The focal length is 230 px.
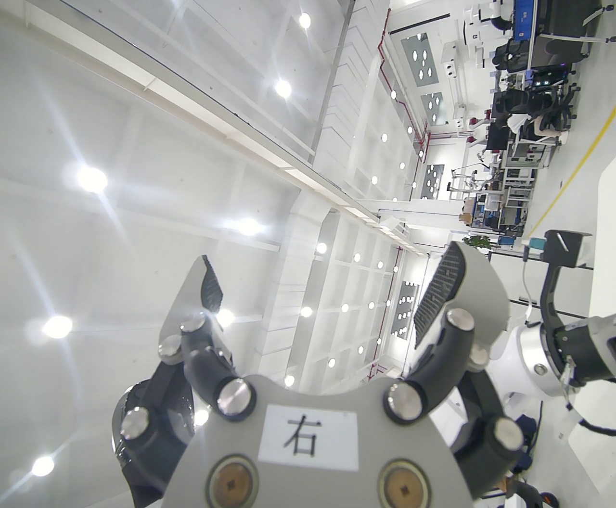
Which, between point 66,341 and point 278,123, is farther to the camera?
point 278,123

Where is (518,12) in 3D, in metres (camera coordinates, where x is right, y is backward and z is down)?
(1.935, -1.796, -2.077)

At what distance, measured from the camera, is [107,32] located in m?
2.40

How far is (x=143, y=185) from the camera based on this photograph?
12.473 feet

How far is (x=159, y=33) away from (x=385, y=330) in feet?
34.04

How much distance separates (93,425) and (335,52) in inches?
405.42

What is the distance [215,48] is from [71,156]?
3106 millimetres

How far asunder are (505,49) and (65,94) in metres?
6.23

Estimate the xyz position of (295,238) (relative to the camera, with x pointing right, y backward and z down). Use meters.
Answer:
(-0.277, -5.561, -0.039)

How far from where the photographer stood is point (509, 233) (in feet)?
16.12

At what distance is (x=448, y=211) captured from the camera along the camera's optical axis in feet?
19.43

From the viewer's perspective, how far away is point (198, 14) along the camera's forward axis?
3.79 meters

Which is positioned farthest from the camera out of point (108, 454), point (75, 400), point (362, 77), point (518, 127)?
point (362, 77)

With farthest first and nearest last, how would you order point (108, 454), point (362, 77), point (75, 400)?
point (362, 77)
point (108, 454)
point (75, 400)

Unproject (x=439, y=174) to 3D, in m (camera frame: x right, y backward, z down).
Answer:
(4.675, -7.974, -2.296)

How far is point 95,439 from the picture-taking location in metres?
3.90

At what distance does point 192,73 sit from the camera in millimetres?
3951

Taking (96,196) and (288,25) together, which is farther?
(288,25)

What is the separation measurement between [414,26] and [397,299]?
29.767 ft

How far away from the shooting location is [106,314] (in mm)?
3797

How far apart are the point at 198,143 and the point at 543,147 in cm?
596.1

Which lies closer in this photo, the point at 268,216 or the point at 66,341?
the point at 66,341

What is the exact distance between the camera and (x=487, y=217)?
5.47 m
